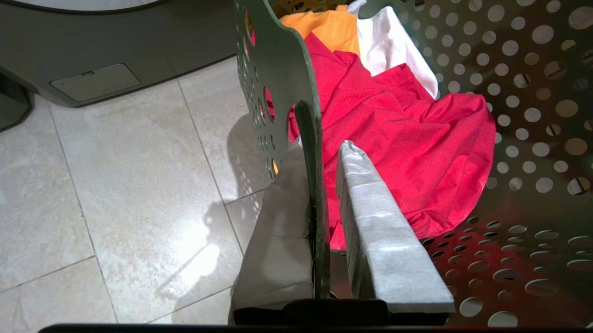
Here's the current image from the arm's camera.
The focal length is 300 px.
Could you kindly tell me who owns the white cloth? Can't tell from the photo
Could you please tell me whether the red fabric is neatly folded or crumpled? Loosely crumpled
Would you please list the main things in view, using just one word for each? Basket, clothes, gripper, floor
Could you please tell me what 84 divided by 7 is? It is 12
What is the distance between pixel (41, 20) and the pink-red garment at (398, 134), measured point to point? approximately 64.6 cm
